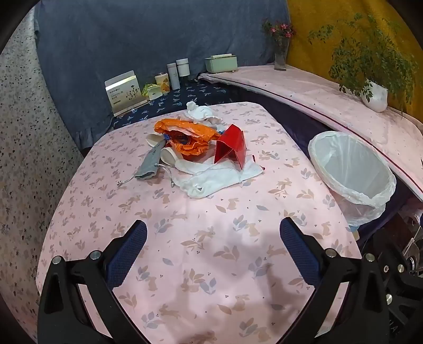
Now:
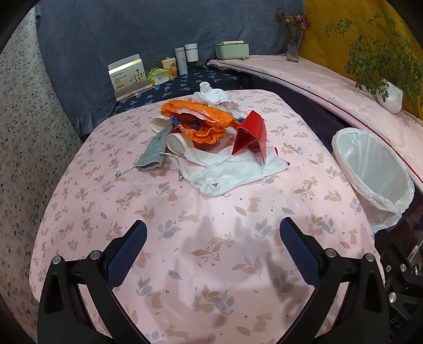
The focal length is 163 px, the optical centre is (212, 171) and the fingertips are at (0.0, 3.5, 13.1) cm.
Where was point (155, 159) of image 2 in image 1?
[151, 170]
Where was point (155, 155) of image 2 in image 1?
[151, 167]
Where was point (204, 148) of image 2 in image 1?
[192, 159]
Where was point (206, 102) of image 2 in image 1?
[191, 120]
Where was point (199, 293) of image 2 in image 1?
[187, 275]
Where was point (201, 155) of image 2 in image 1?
[189, 165]
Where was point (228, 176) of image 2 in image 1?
[211, 181]
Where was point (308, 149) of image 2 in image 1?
[284, 154]
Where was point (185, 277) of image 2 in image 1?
[176, 263]
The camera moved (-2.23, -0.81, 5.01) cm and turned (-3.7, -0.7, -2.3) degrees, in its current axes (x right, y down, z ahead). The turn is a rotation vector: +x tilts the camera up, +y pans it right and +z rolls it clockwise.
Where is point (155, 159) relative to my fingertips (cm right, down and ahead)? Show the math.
Match in image 1: (151, 170)
Lens distortion: small
Corrected for the turn = (151, 170) rotated by (3.7, 0.7, 2.3) degrees = (153, 157)
Parallax in x = 153 − 155 = -2 px, too small to triangulate
Estimated depth ≈ 25.3 cm
Right of the camera ≈ -9.2 cm
Down from the camera ≈ -2.0 cm
Offset = (right, down, depth) − fingertips = (-9.2, -2.0, 25.3) − (0.0, 3.5, 13.1) = (-9.2, -5.5, 12.2) cm
Would the fingertips close on that exact spot? no
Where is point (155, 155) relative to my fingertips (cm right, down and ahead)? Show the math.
Match in image 1: (151, 167)
Lens distortion: small
Corrected for the turn = (151, 167) rotated by (3.7, 0.7, 2.3) degrees = (153, 154)
Parallax in x = 153 − 155 = -2 px, too small to triangulate
Estimated depth ≈ 25.6 cm
Right of the camera ≈ -9.3 cm
Down from the camera ≈ -2.6 cm
Offset = (right, down, depth) − fingertips = (-9.3, -2.6, 25.6) − (0.0, 3.5, 13.1) = (-9.3, -6.1, 12.5) cm
Would the fingertips close on that exact spot? no
